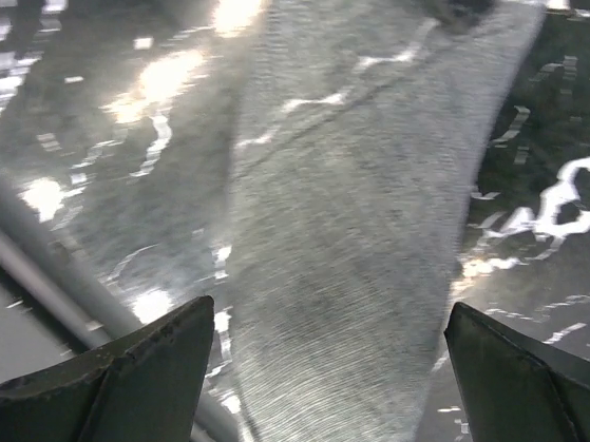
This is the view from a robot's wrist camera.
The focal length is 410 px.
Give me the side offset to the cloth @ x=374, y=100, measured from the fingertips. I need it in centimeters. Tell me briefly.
Close to 1.6 cm to the right.
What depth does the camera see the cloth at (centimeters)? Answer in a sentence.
I'd say 13.0 cm.
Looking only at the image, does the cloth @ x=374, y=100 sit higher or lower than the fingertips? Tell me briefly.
The cloth @ x=374, y=100 is higher in the image.
